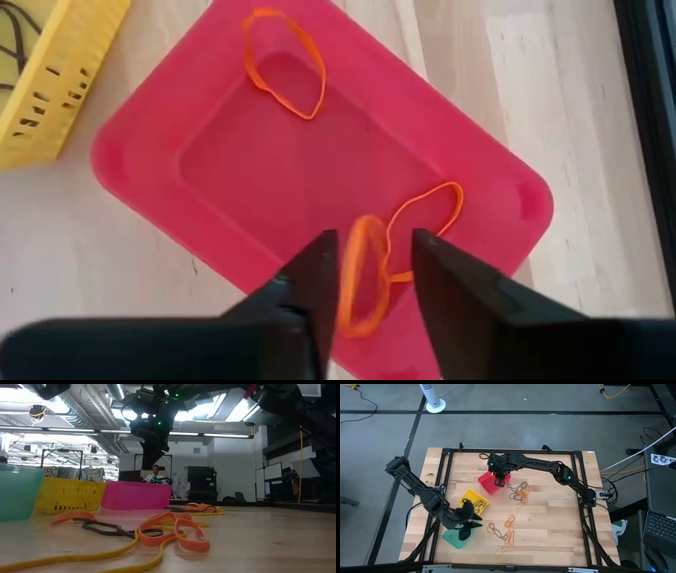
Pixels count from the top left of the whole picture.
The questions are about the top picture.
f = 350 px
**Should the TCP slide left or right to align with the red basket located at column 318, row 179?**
left

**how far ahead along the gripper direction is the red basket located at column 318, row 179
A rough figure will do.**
11 centimetres

